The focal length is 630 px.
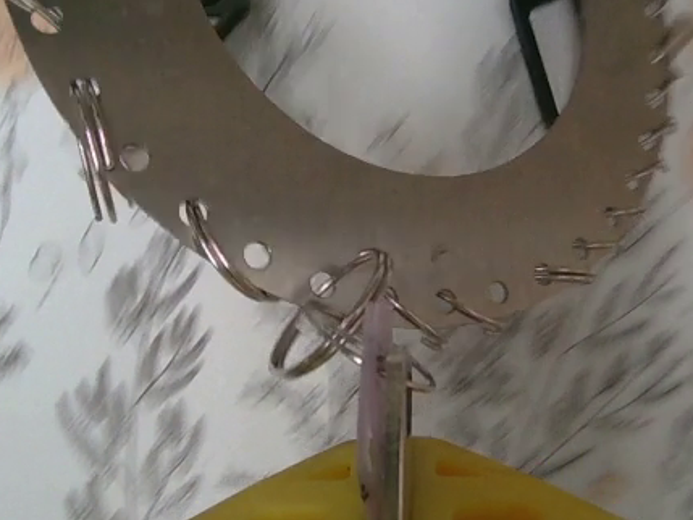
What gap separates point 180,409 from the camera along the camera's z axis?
17.3 cm

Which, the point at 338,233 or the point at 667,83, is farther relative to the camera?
the point at 667,83

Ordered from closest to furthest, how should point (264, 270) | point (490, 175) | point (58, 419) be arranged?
point (264, 270), point (490, 175), point (58, 419)

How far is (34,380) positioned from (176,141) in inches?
3.34

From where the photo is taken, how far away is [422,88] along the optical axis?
16.0cm

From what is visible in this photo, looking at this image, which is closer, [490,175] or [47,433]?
[490,175]

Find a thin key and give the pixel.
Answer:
(380,386)

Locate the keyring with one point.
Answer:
(235,152)

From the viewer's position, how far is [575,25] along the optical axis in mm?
163

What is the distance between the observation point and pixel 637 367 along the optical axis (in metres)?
0.20

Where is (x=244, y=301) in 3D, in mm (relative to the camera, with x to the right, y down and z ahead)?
(-26, 11, 167)

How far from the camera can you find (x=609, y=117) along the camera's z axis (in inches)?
6.05

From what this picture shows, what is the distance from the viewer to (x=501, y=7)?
0.16 metres

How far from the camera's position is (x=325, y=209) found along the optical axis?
0.409 ft

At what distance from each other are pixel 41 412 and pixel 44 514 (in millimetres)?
30

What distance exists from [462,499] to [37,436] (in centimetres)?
13.3

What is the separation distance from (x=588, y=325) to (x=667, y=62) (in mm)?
81

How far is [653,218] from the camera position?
18.7 cm

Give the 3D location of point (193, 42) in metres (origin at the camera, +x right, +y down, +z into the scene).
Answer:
(-0.028, -0.040, 0.115)
